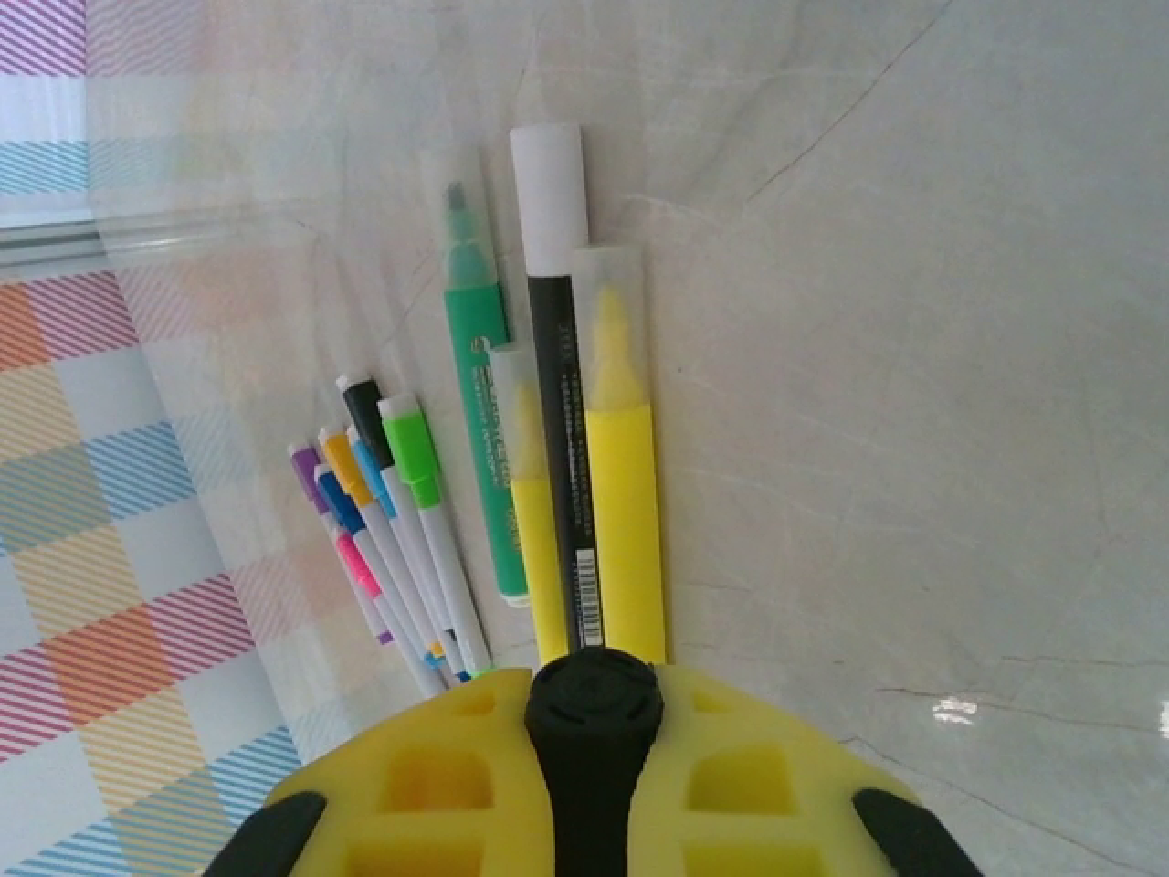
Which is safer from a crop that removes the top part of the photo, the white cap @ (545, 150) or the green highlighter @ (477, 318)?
the green highlighter
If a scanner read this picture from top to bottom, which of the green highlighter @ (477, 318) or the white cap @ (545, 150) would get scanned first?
the white cap
